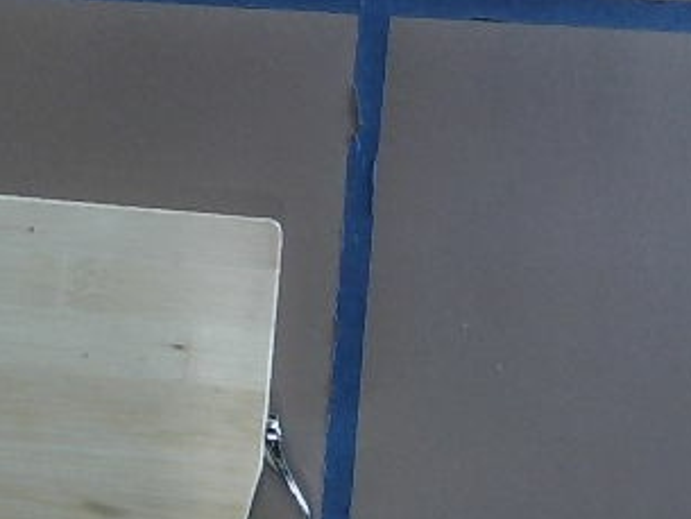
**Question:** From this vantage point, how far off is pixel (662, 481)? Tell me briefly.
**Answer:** Around 0.36m.

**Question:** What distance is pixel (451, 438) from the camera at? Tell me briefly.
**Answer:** Its depth is about 0.36m.

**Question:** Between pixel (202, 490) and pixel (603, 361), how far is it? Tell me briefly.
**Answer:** Just about 0.14m.

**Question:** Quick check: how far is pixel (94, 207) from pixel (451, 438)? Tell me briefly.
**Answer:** Around 0.14m.

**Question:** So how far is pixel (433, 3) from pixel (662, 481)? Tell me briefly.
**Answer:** The distance is about 0.18m.

